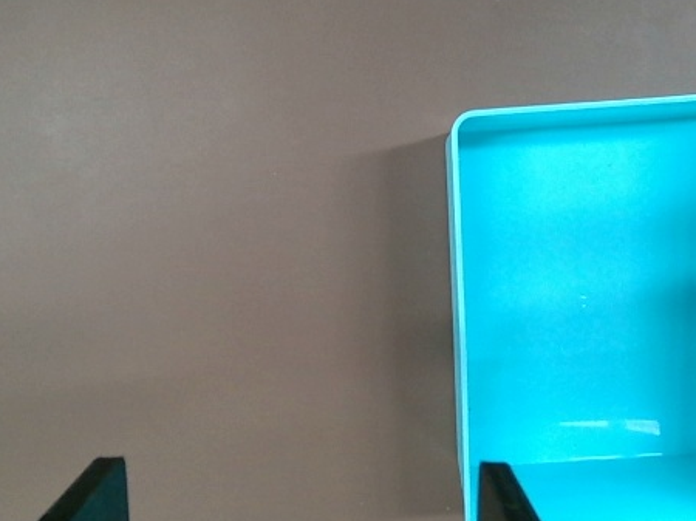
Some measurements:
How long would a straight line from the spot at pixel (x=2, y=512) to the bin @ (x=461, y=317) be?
47.0 cm

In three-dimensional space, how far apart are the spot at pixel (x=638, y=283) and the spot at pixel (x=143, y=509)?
48.9 cm

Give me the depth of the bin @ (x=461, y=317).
44.1 cm

